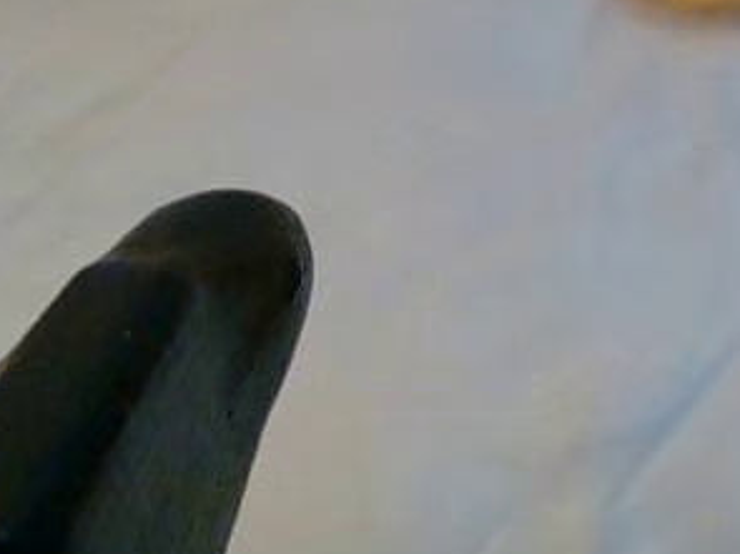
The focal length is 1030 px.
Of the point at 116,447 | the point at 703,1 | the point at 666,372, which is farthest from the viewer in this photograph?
the point at 703,1

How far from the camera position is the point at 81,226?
44.6cm

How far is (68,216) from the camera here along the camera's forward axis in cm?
45.4

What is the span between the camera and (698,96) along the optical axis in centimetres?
38.6

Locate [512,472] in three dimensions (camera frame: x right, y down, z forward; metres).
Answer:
(0.044, 0.059, 0.314)

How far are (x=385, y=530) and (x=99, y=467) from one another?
10.20 inches

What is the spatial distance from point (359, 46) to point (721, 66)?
0.569ft

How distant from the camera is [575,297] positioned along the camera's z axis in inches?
13.52

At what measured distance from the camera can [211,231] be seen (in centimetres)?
9.3

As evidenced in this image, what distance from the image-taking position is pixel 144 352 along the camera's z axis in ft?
0.239

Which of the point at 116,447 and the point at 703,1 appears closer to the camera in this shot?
the point at 116,447

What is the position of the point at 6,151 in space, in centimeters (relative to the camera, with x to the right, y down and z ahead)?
(-16.5, -6.0, 50.0)

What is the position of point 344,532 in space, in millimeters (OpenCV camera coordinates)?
(-6, 75, 320)

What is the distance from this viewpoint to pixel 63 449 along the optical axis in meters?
0.066

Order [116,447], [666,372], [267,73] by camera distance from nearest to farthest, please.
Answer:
1. [116,447]
2. [666,372]
3. [267,73]

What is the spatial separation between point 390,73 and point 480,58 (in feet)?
0.138

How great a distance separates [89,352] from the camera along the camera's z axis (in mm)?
73

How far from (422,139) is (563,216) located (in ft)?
0.262

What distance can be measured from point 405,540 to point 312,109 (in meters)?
0.214

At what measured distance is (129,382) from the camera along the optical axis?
7.0cm

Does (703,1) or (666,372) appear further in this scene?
(703,1)

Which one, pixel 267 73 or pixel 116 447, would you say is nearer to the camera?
pixel 116 447

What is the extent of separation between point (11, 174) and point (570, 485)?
303 mm
